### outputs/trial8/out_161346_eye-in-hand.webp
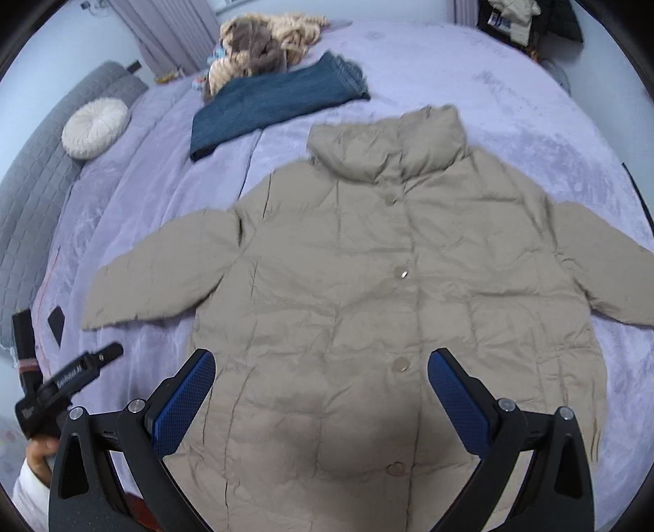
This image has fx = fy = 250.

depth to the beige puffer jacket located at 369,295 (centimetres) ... 27
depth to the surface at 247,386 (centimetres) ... 24
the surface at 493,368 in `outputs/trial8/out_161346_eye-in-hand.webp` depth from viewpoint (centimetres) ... 19
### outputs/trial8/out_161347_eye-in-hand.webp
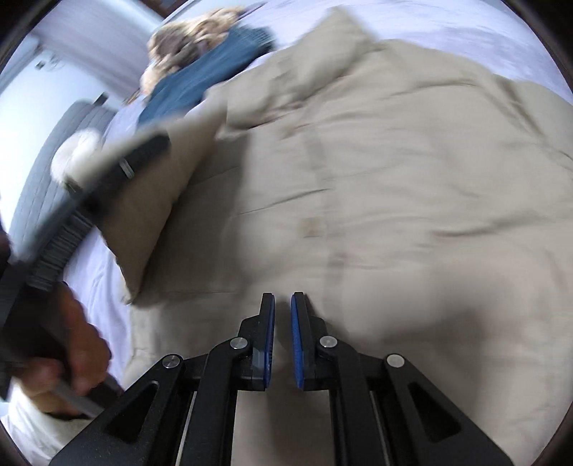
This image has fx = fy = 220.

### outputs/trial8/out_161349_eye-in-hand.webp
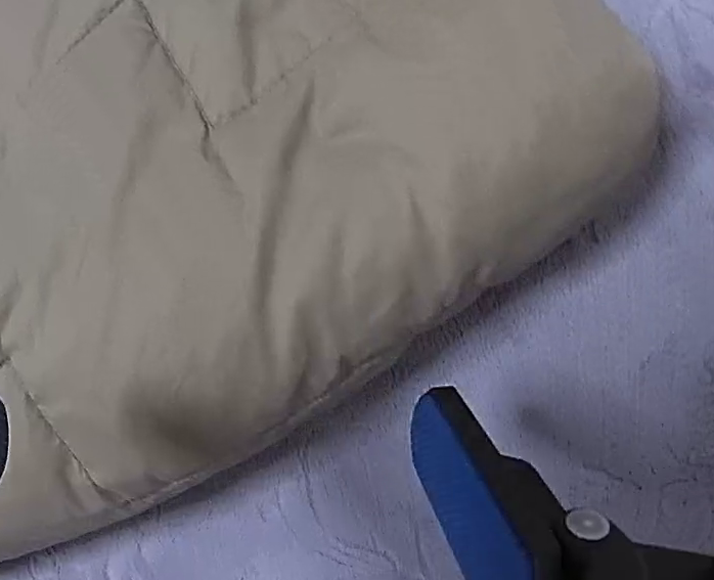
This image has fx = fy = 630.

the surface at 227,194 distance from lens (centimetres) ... 16
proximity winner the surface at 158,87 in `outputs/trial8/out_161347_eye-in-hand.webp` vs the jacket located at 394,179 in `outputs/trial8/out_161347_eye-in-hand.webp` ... jacket located at 394,179 in `outputs/trial8/out_161347_eye-in-hand.webp`
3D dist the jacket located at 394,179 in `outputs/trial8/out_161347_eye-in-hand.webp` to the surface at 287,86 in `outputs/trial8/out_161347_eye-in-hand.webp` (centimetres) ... 14
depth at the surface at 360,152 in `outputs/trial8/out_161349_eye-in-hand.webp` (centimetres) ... 15
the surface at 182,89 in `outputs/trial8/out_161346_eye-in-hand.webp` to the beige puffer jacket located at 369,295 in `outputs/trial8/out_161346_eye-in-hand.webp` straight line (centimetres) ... 137
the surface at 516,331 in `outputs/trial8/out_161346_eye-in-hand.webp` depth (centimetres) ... 20
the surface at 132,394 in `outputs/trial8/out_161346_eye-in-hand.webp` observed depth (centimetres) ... 29
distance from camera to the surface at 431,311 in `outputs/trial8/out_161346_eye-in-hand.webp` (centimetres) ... 24
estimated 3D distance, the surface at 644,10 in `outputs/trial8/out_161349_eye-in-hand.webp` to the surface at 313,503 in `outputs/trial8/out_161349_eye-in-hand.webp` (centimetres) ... 17
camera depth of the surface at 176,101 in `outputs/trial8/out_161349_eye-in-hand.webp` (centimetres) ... 17
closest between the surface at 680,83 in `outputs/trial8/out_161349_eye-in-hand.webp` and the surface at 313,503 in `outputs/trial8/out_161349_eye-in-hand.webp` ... surface at 680,83 in `outputs/trial8/out_161349_eye-in-hand.webp`
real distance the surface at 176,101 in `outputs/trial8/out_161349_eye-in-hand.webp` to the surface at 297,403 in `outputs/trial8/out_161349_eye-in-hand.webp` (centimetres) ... 9
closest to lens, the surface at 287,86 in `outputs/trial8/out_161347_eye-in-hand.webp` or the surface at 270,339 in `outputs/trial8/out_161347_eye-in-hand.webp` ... surface at 270,339 in `outputs/trial8/out_161347_eye-in-hand.webp`
